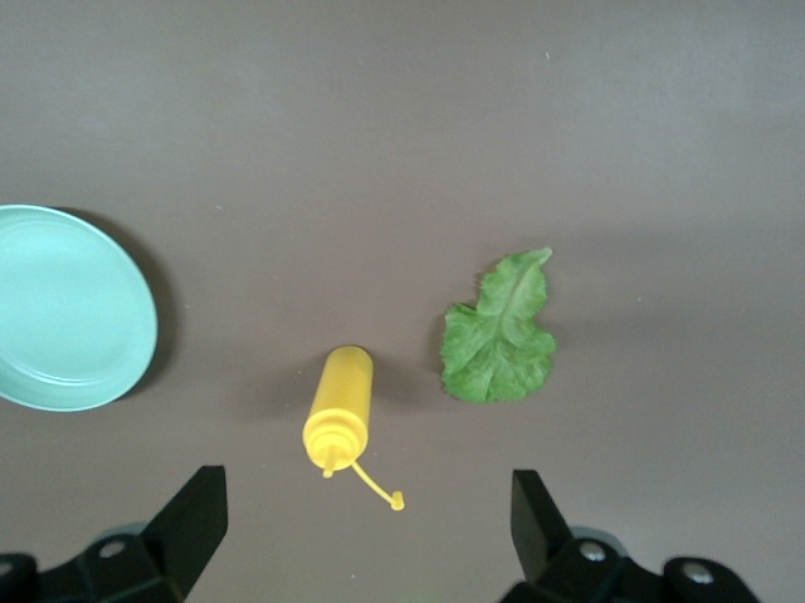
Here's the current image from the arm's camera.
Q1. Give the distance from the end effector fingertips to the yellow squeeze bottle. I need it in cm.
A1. 19.1

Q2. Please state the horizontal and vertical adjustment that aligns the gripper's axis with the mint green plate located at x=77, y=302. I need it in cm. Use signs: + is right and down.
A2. -29.8, -2.7

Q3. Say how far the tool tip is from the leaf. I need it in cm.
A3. 33.3

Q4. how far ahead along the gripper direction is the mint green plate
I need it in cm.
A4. 30.2

